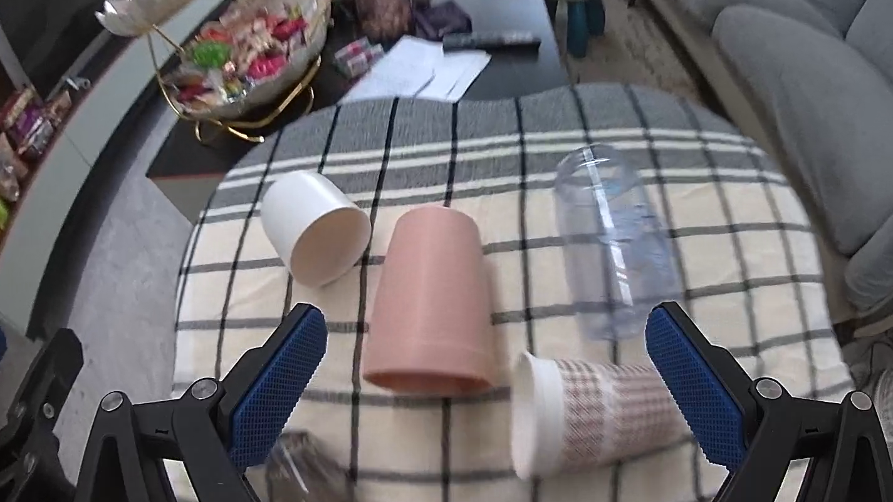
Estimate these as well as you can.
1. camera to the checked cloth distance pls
196 mm
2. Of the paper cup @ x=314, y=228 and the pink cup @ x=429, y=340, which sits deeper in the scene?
the paper cup
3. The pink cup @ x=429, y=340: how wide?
65 mm
